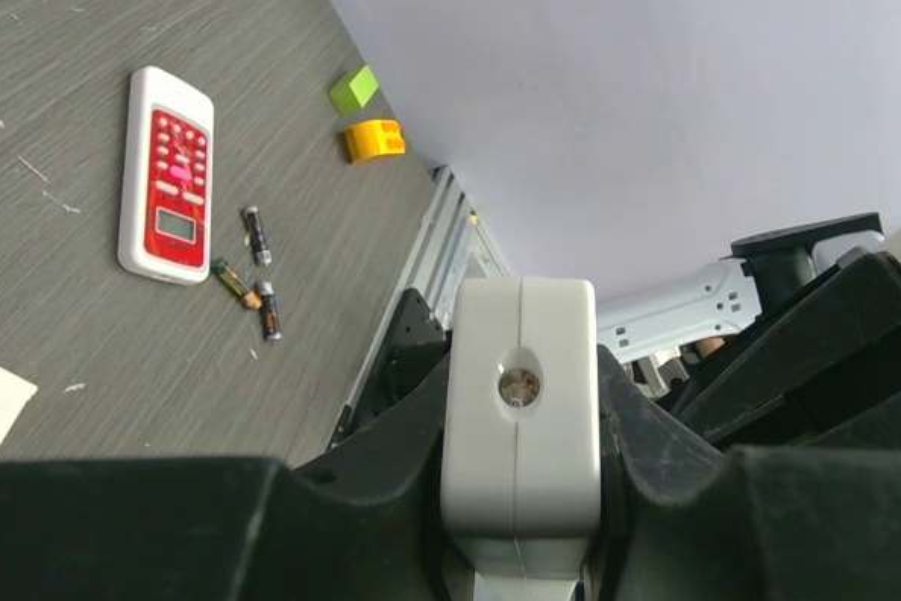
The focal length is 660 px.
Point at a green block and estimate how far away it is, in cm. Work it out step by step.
Position in the image: (352, 90)
Opposite edges: (332, 102), (376, 80)
Size in pixels = √((376 - 332)² + (102 - 80)²) = 49 px
Physical size ≈ 4.9 cm
Depth = focal length × physical size / size in pixels = 660 × 4.9 / 49 = 66.0 cm
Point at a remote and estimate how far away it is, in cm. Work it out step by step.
Position in the image: (166, 214)
Opposite edges: (125, 173), (211, 178)
Size in pixels = √((211 - 125)² + (178 - 173)²) = 86 px
Physical size ≈ 5.2 cm
Depth = focal length × physical size / size in pixels = 660 × 5.2 / 86 = 39.9 cm
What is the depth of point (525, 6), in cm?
66.7
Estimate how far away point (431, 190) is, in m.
0.76
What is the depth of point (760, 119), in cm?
72.6
